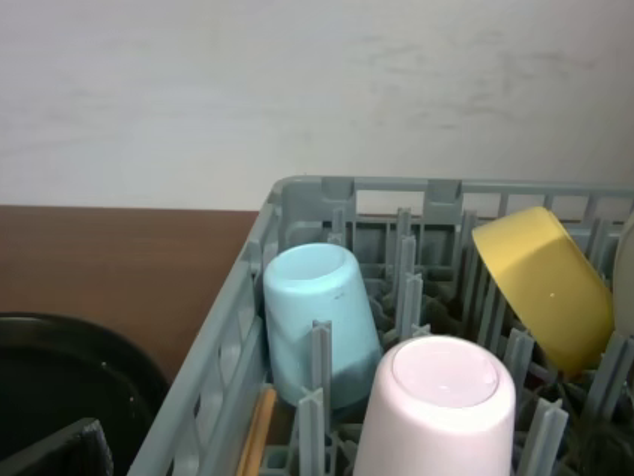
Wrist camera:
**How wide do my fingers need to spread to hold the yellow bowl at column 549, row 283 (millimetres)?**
It measures about 49 millimetres.

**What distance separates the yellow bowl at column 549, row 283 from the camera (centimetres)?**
It's about 27.7 centimetres away.

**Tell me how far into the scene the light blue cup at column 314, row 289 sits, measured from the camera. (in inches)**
Somewhere near 10.5 inches.

